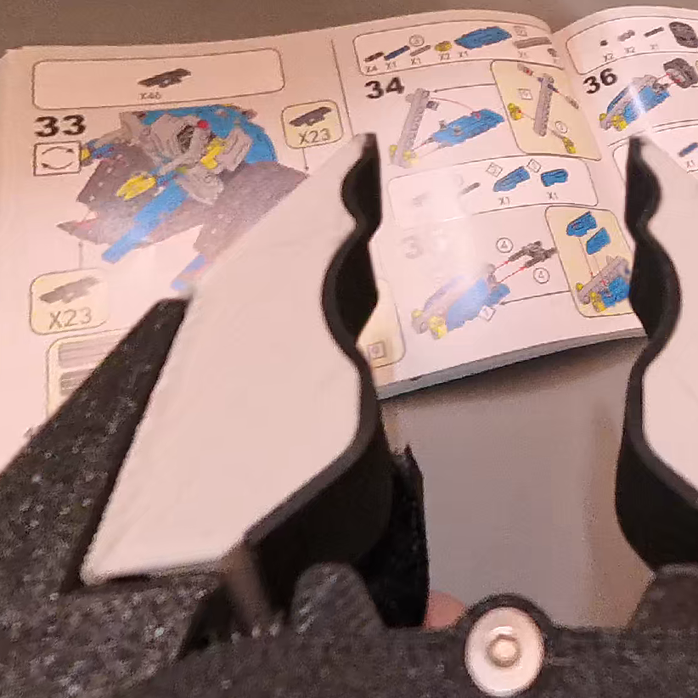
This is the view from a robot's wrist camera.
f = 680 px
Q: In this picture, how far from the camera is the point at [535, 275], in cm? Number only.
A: 19.1
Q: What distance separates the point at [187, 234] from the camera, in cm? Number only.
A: 20.6
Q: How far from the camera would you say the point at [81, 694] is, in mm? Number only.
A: 66
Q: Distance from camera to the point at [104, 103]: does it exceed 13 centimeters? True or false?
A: True.
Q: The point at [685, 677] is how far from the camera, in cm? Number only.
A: 5.2
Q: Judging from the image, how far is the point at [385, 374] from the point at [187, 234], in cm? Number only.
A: 6.9
